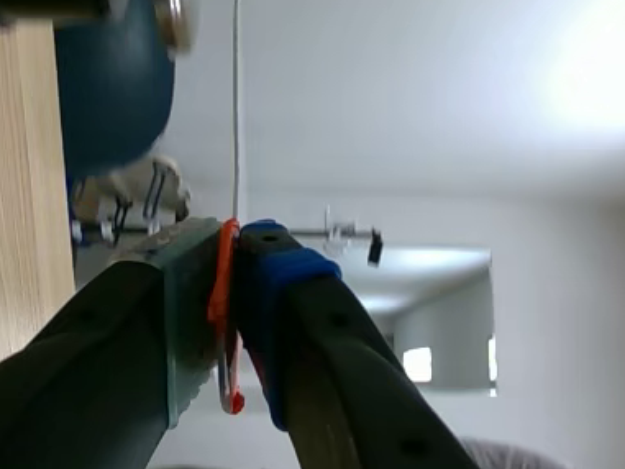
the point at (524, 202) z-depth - 2.60 m
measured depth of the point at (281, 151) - 2.18 m
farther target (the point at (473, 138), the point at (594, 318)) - the point at (594, 318)
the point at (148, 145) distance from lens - 0.58 m
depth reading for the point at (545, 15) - 1.43 m
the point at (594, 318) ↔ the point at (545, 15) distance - 1.47 m
